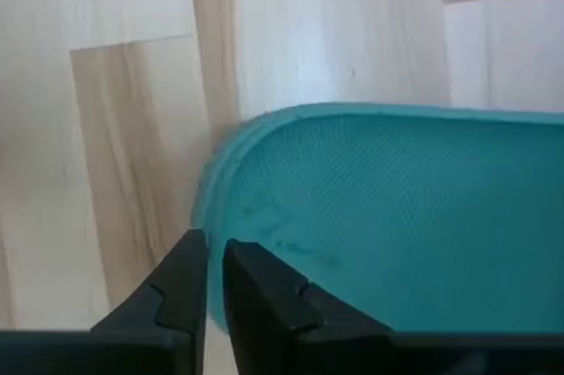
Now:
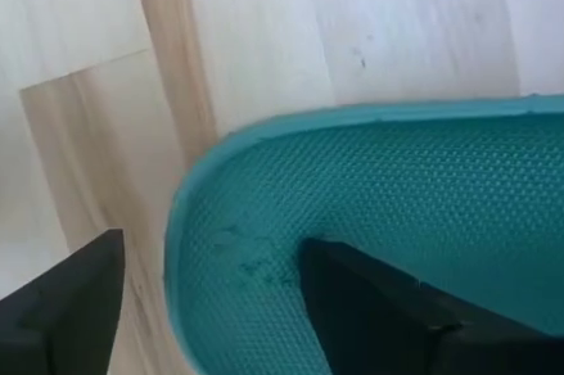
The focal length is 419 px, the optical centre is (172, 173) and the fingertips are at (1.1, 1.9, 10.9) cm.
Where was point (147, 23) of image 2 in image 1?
[194, 14]
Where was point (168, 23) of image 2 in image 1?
[211, 19]
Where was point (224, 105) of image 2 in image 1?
[247, 90]
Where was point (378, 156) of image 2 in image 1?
[377, 141]
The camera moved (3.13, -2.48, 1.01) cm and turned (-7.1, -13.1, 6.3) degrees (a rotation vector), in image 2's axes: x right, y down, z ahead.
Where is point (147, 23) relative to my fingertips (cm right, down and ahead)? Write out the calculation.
Match in image 1: (194, 14)
Lens distortion: small
Corrected for the turn = (194, 14) rotated by (7.1, 13.1, -6.3) degrees = (274, -63)
Shift in x = 274 - 147 = 127 px
Pixels from centre = 274 - 172 = 102 px
Depth = (focal length × move right - pixels from centre × move ahead) / shift = (419 × 3.13 - 102 × 1.01) / 127 = (1311.47 - 103.02) / 127 = 1208.45 / 127 = 9.5 cm
Right of the camera = (x - centre x) × depth / focal length = (147 - 172) × 9.5 / 419 = -0.6 cm
Down from the camera = (y - centre y) × depth / focal length = (23 - 173) × 9.5 / 419 = -3.4 cm
Offset = (right, down, depth) - fingertips = (-0.6, -3.4, 9.5) - (1.1, 1.9, 10.9) = (-1.7, -5.3, -1.4) cm
Would the fingertips close on that exact spot? no
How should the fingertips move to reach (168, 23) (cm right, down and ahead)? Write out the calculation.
Match in image 1: (211, 19)
Lens distortion: small
Corrected for the turn = (211, 19) rotated by (7.1, 13.1, -6.3) degrees = (294, -61)
Shift in x = 294 - 168 = 126 px
Pixels from centre = 294 - 172 = 122 px
Depth = (focal length × move right - pixels from centre × move ahead) / shift = (419 × 3.13 - 122 × 1.01) / 126 = (1311.47 - 123.22) / 126 = 1188.25 / 126 = 9.4 cm
Right of the camera = (x - centre x) × depth / focal length = (168 - 172) × 9.4 / 419 = -0.1 cm
Down from the camera = (y - centre y) × depth / focal length = (23 - 173) × 9.4 / 419 = -3.4 cm
Offset = (right, down, depth) - fingertips = (-0.1, -3.4, 9.4) - (1.1, 1.9, 10.9) = (-1.2, -5.3, -1.5) cm
Would the fingertips close on that exact spot? no
